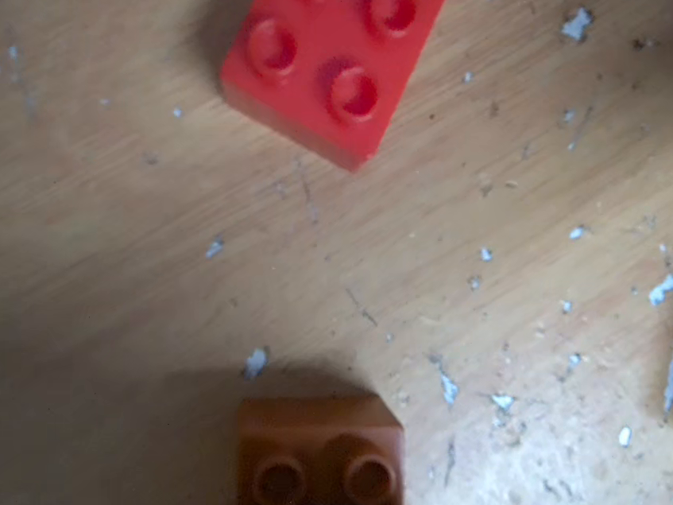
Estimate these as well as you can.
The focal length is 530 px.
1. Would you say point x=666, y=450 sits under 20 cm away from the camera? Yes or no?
Yes
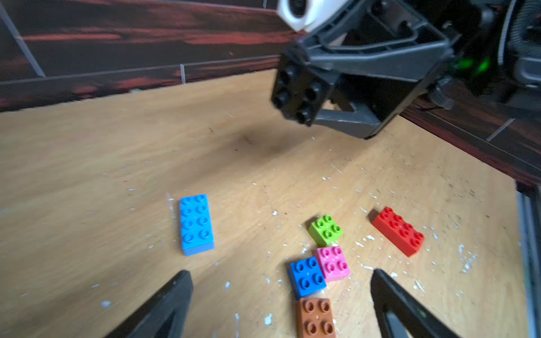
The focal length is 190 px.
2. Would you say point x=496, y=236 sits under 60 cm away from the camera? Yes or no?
Yes
